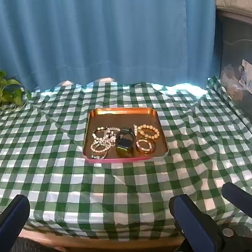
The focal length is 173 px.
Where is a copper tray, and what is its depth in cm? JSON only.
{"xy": [123, 112], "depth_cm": 64.2}
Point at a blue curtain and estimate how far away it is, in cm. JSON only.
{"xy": [83, 20], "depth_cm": 59.0}
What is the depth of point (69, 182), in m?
0.446
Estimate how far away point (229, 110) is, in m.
0.591
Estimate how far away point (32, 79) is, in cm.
78.4
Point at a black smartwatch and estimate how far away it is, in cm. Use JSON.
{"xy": [124, 142], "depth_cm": 51.0}
